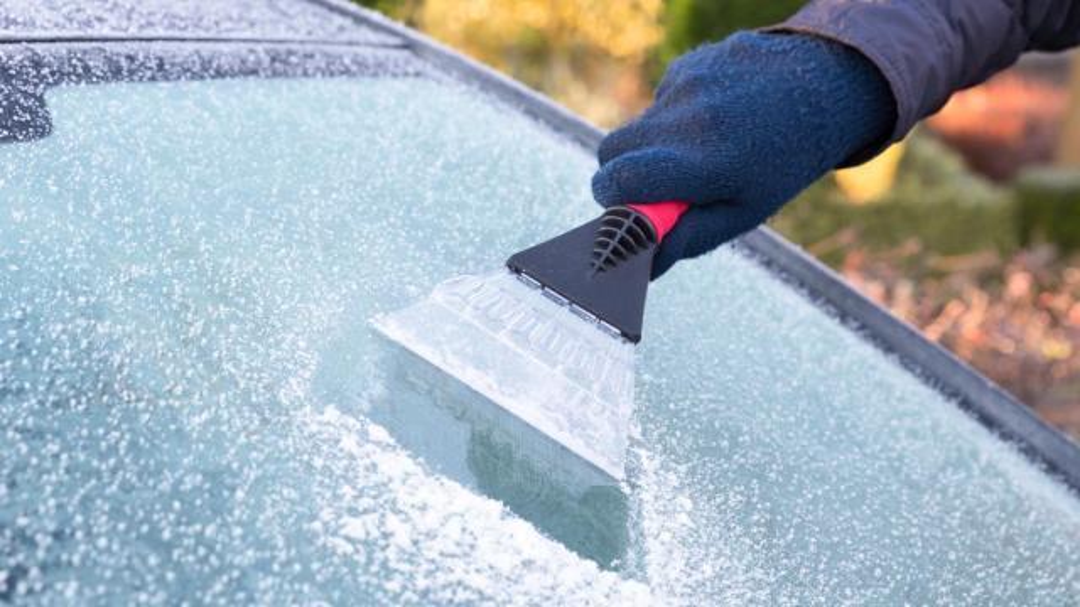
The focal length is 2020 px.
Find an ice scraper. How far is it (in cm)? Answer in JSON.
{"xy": [552, 331], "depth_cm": 74.0}
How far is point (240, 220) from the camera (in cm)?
76.2
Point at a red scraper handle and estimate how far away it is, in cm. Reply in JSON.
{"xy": [662, 214], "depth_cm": 77.8}
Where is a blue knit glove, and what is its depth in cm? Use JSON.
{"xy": [745, 134], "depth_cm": 78.7}
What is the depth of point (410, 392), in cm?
70.3
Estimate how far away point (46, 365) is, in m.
0.645
